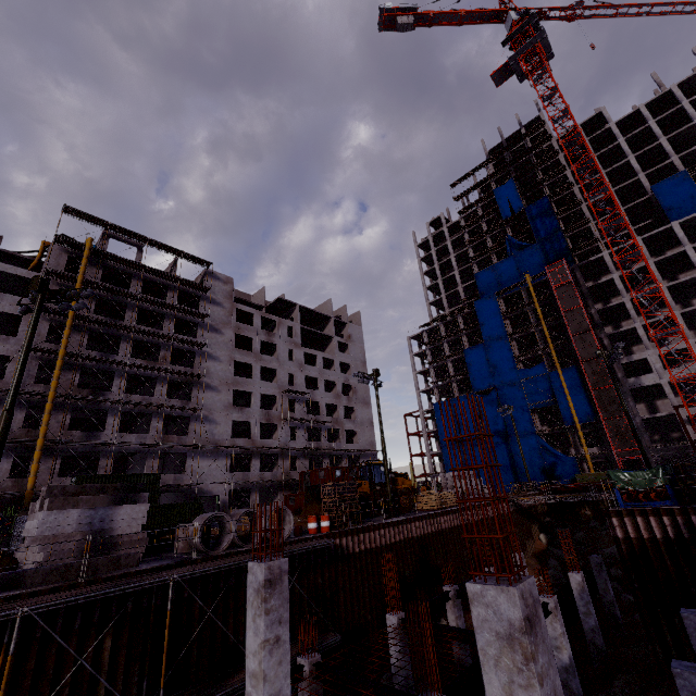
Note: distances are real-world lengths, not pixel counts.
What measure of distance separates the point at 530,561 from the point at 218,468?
114ft

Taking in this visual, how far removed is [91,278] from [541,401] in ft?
199

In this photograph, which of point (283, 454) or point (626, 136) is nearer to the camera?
point (283, 454)

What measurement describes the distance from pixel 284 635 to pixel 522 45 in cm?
8161

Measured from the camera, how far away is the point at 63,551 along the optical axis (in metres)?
14.1

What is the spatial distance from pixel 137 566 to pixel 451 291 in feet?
231

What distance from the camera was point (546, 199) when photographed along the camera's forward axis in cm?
6209

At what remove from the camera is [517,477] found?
51969 millimetres

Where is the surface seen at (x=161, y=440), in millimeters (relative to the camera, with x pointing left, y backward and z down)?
(19763, -36875, 9853)

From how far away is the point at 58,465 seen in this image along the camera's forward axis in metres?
30.4

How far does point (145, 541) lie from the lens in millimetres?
16500

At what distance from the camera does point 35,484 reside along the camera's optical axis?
1141 inches

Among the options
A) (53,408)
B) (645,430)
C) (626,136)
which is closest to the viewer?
(53,408)

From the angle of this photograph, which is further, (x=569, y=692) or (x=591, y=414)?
(x=591, y=414)

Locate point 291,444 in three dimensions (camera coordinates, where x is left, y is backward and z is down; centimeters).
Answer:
(782, -4856, 1343)

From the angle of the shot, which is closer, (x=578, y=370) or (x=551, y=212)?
(x=578, y=370)

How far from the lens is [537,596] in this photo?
4160 mm

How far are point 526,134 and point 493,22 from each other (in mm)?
19631

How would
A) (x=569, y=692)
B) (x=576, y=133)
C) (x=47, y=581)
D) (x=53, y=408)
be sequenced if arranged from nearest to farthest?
1. (x=47, y=581)
2. (x=569, y=692)
3. (x=53, y=408)
4. (x=576, y=133)

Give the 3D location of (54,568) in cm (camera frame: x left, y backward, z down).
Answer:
(1049, -1246, 789)

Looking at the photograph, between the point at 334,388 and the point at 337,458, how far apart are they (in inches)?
451

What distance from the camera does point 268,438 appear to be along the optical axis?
4966 centimetres

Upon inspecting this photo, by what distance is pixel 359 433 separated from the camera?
59.1 meters
